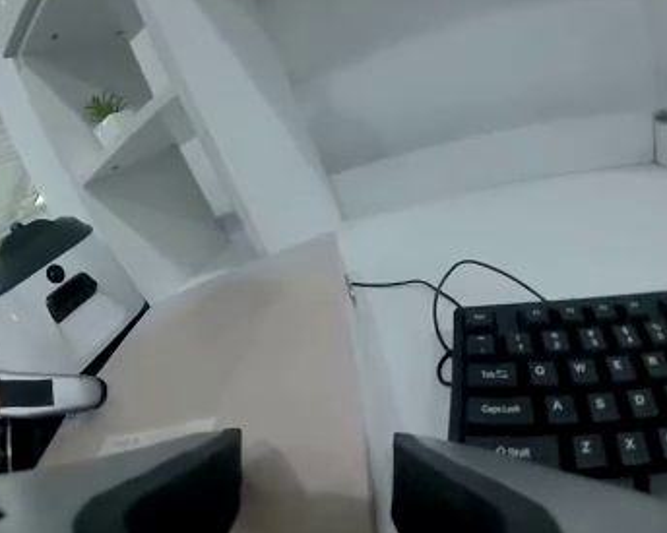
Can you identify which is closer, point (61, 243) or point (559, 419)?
point (559, 419)

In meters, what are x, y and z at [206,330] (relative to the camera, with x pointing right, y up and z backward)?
(-0.077, -0.038, -0.164)

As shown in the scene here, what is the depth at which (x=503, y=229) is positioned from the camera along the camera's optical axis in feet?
0.99

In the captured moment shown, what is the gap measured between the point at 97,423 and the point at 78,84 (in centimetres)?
51.8

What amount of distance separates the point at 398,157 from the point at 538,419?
0.41m

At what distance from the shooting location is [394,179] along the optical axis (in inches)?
18.13

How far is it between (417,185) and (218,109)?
1.020 feet

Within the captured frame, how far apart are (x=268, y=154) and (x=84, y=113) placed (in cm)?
33.7

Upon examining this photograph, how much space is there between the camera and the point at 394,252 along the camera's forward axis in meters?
0.34

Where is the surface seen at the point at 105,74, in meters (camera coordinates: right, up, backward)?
(-0.391, 0.347, -0.386)

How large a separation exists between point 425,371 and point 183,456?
0.511 ft

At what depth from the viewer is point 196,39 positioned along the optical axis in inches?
9.76

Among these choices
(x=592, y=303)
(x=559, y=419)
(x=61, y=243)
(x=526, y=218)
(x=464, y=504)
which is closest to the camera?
(x=464, y=504)

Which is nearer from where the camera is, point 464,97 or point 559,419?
point 559,419

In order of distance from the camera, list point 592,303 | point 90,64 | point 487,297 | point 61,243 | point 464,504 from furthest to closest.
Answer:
point 61,243 > point 90,64 > point 487,297 > point 592,303 > point 464,504

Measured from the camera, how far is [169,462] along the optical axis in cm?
5.9

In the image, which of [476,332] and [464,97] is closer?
[476,332]

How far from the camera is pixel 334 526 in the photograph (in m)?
0.07

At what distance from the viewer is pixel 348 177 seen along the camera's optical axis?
0.48 metres

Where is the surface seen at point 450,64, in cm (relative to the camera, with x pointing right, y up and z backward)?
(18.0, 31.1, -39.2)

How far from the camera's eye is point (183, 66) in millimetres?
232

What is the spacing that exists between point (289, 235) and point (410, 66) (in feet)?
1.09

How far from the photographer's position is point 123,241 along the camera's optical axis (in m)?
0.41
